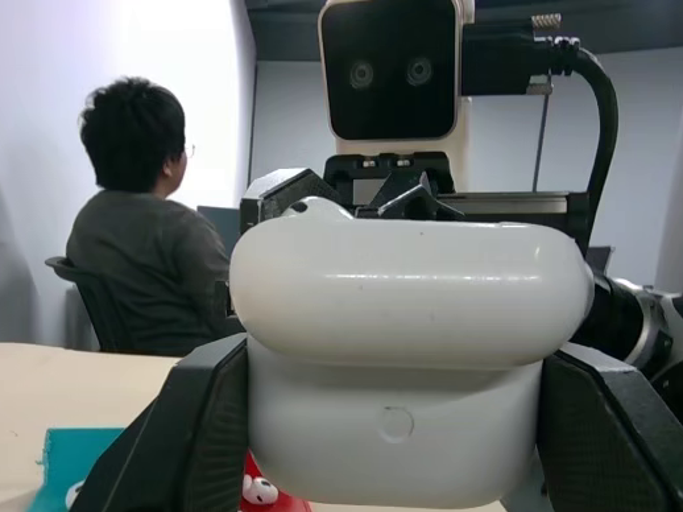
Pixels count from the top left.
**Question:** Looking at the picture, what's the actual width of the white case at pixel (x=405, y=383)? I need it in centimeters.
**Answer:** 5.0

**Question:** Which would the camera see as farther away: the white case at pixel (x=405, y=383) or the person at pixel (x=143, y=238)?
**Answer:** person

